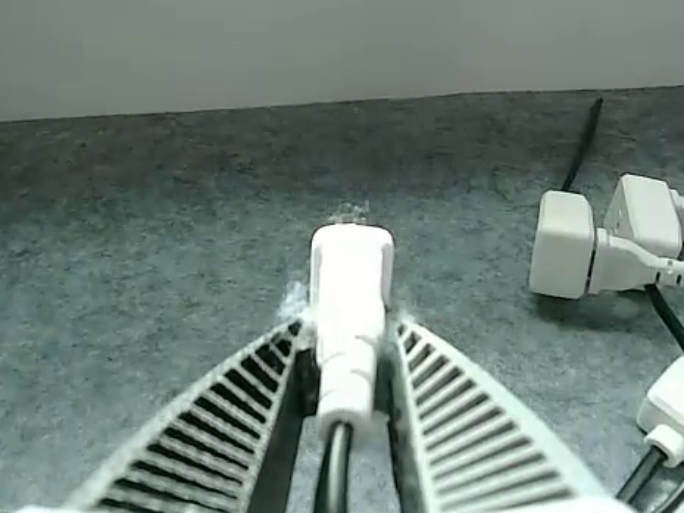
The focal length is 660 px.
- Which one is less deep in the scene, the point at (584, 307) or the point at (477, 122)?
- The point at (584, 307)
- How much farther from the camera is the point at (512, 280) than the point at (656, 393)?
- Approx. 0.063 meters
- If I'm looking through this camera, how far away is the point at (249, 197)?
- Approx. 0.321 meters
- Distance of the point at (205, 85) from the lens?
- Approx. 0.376 meters
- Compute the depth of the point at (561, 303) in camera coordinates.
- Approx. 0.269 meters
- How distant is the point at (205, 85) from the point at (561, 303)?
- Approx. 0.229 meters
